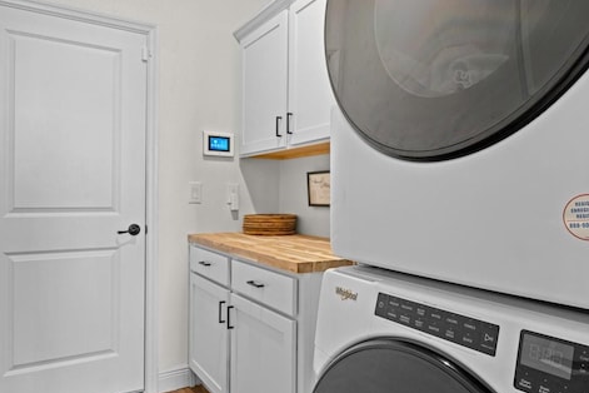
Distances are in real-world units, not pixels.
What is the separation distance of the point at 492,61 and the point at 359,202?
36 cm

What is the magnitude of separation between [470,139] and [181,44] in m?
2.30

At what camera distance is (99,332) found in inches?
93.7

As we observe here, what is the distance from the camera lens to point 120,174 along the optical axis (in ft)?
7.97

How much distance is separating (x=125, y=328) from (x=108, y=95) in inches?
49.9

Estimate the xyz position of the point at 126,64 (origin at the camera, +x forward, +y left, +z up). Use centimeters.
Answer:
(245, 92, 72)

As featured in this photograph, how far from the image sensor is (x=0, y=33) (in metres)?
2.16

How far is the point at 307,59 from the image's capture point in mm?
2020

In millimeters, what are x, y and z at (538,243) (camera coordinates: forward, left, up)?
(559, -308, -59)

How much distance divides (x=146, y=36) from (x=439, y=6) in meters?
2.17

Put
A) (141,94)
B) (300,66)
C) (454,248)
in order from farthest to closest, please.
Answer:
(141,94) → (300,66) → (454,248)

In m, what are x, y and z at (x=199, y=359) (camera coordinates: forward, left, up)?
(2.37, 0.50, -0.87)

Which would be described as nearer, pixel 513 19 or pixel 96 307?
pixel 513 19

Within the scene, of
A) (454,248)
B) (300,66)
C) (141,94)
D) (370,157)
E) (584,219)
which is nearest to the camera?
(584,219)

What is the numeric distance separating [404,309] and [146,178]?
2031 mm

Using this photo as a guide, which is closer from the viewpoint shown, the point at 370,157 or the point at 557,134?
the point at 557,134

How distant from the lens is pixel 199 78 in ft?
8.69

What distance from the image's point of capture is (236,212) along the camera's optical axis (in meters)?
2.74

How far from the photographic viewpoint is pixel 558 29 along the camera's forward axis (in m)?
0.53

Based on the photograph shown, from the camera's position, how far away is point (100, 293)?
2.39 metres

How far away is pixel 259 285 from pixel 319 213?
0.81 m

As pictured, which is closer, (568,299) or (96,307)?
(568,299)

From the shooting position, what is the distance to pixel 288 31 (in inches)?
85.1
